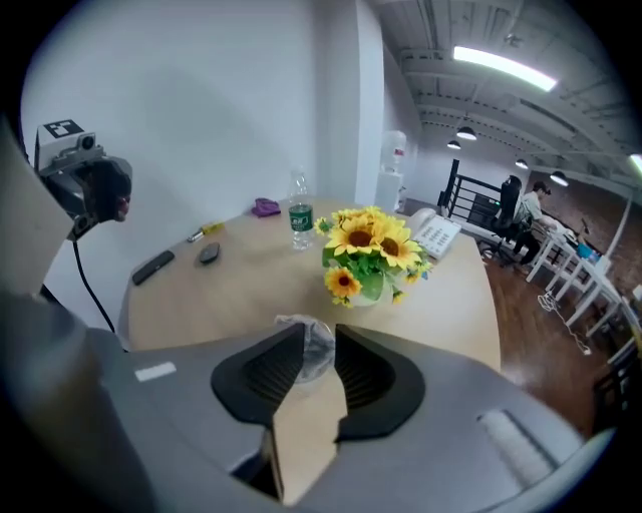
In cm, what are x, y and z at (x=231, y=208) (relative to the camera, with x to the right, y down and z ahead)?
(-43.6, -20.9, 64.8)

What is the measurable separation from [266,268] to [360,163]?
1.038 m

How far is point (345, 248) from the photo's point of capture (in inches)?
7.57

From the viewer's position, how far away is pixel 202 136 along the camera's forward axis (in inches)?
16.24

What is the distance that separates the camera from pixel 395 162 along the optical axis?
55.91 inches

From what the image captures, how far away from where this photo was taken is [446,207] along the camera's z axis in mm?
3027

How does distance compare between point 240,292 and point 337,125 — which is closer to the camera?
point 240,292

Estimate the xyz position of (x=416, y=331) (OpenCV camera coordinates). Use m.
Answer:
(0.171, 0.143, 0.229)

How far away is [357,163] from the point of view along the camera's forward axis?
97.5cm

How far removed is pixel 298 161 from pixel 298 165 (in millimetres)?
25

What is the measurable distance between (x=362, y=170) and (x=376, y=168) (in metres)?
0.354

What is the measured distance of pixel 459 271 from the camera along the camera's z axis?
0.348m

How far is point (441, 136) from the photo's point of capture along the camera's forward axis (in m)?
3.375

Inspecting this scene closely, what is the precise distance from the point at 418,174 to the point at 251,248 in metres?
5.872

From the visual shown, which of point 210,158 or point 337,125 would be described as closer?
point 210,158

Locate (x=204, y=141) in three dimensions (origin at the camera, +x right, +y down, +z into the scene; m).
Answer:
(-0.470, -0.442, 0.429)

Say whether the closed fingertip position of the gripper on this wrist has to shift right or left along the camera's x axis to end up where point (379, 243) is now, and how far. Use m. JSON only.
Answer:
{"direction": "right", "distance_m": 0.085}

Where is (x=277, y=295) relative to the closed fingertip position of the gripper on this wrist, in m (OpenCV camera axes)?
(-0.088, 0.038, 0.200)

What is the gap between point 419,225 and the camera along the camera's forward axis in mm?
459

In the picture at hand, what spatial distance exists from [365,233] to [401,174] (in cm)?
177.0

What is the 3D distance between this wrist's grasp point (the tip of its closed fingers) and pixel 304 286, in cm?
22.5

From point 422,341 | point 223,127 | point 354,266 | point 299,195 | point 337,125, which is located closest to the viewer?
point 354,266

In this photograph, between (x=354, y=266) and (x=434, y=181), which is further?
(x=434, y=181)

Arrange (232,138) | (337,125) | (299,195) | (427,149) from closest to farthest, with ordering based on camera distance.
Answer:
(299,195), (232,138), (337,125), (427,149)

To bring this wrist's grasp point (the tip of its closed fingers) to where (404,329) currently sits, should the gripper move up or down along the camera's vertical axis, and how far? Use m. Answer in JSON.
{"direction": "down", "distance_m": 0.085}

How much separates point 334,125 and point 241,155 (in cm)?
71.9

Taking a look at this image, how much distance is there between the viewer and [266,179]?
0.743 meters
